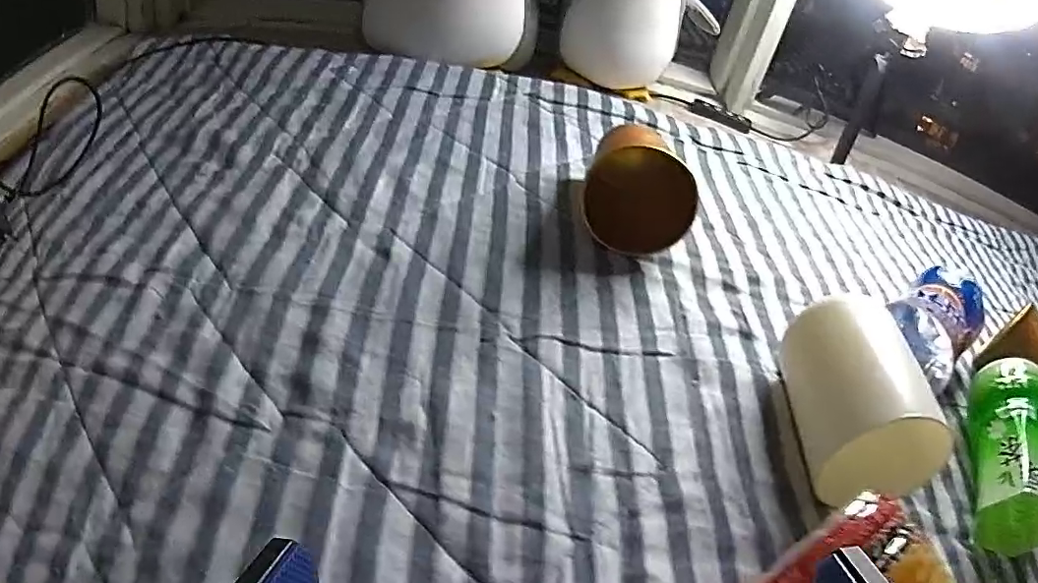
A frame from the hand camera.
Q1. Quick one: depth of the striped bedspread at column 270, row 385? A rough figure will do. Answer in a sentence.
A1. From the lens, the striped bedspread is about 0.26 m away.

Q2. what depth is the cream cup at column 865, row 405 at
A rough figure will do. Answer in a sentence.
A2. Seen from the camera, the cream cup at column 865, row 405 lies at a depth of 0.25 m.

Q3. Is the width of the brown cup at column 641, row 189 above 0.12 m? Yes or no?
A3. no

